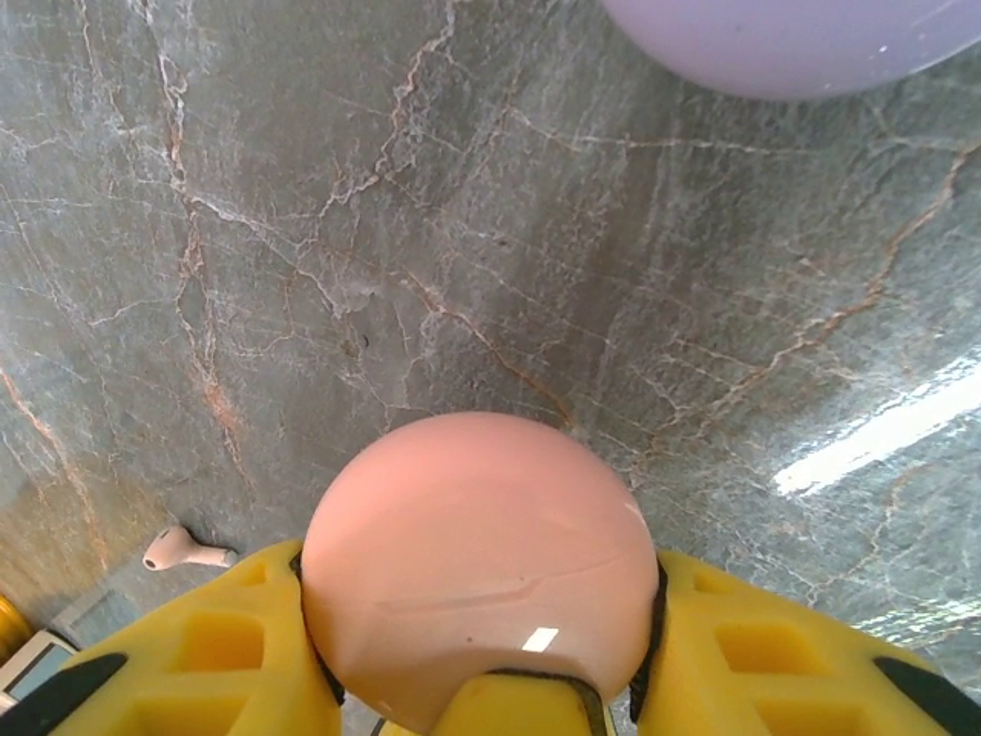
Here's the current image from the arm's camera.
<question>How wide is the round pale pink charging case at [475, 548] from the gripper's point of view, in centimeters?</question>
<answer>The breadth of the round pale pink charging case at [475, 548] is about 3.2 centimeters.</answer>
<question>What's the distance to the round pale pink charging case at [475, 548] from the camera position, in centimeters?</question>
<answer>The round pale pink charging case at [475, 548] sits 7.1 centimeters from the camera.</answer>
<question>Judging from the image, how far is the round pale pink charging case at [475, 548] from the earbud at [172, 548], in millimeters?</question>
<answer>The straight-line distance between the round pale pink charging case at [475, 548] and the earbud at [172, 548] is 183 millimeters.</answer>
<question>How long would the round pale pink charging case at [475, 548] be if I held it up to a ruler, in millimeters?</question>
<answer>The longest measurement of the round pale pink charging case at [475, 548] is around 45 millimeters.</answer>
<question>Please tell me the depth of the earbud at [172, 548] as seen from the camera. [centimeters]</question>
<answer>The earbud at [172, 548] lies at roughly 20.9 centimeters from the camera.</answer>
